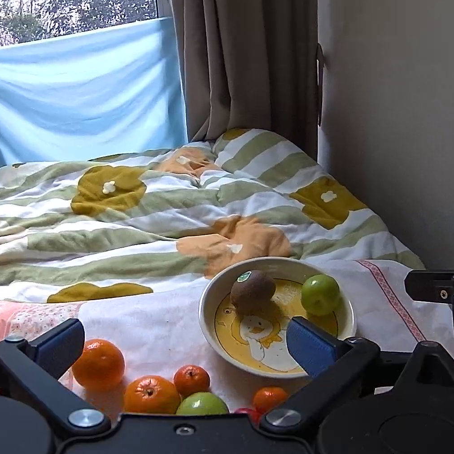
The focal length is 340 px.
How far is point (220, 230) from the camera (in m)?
0.909
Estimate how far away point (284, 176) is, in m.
1.112
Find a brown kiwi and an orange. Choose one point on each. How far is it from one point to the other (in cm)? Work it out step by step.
Brown kiwi: pixel (253, 287), depth ≈ 42.0 cm
Orange: pixel (99, 368), depth ≈ 33.7 cm
Difference in the image plane ≈ 19.7 cm
Depth difference = 42.0 − 33.7 = 8.3 cm
Total distance = √(difference in the image plane² + depth difference²) = √(19.7² + 8.3²) = 21.4 cm
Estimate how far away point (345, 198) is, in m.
0.928
